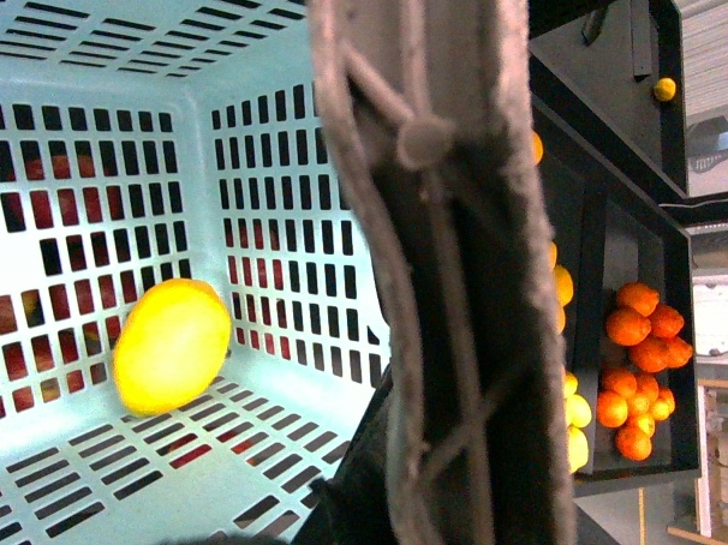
What's the depth to the basket near x=57, y=77?
Answer: about 26.3 cm
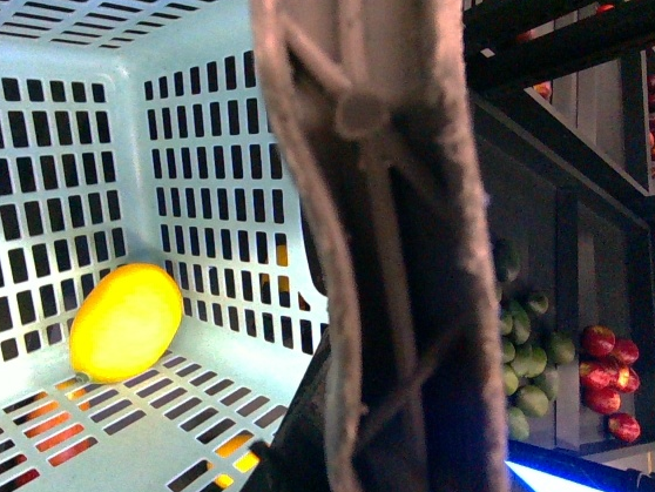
What's the depth to the lemon near x=127, y=321?
Answer: about 28.9 cm
